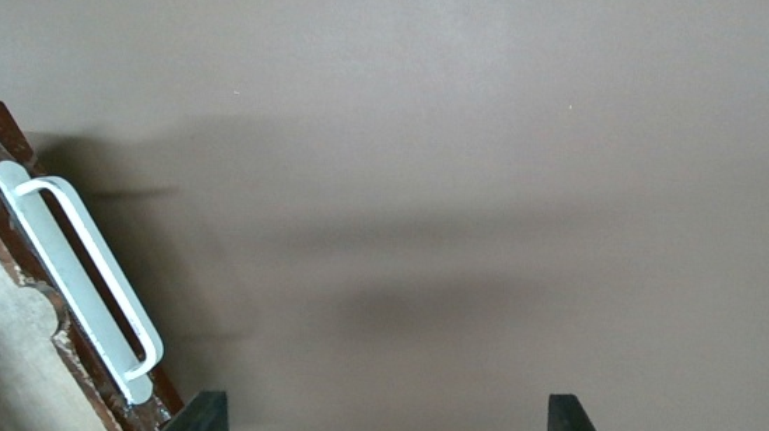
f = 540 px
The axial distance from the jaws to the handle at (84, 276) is 0.26 m.
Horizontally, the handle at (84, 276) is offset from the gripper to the left.
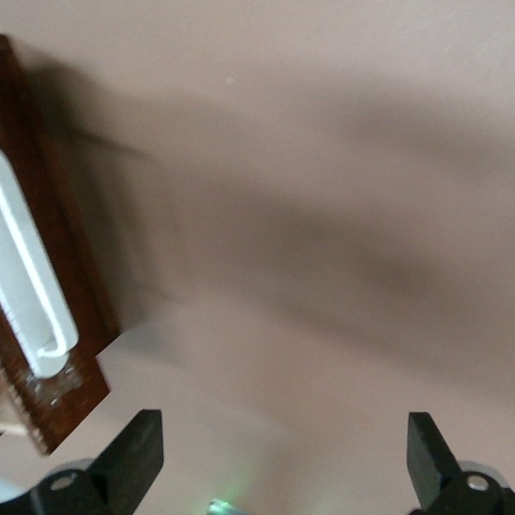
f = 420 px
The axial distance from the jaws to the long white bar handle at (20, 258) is 0.17 m.
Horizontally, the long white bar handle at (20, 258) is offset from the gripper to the left.
